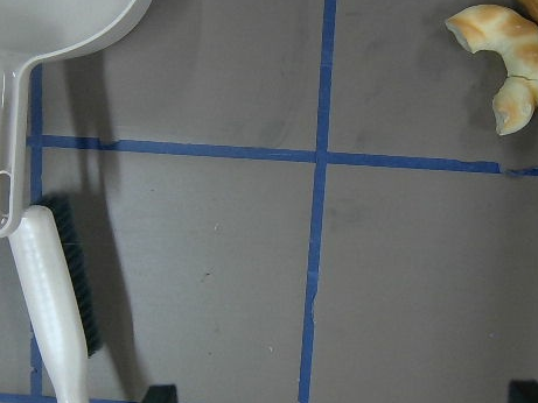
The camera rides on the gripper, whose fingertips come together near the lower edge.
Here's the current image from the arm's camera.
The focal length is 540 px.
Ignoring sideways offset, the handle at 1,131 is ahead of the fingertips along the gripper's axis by 24cm.
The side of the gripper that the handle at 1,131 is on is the left.
